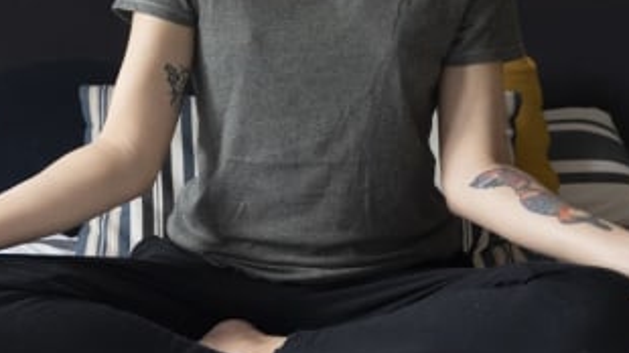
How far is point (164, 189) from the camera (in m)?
2.311
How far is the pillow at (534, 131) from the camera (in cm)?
262.3
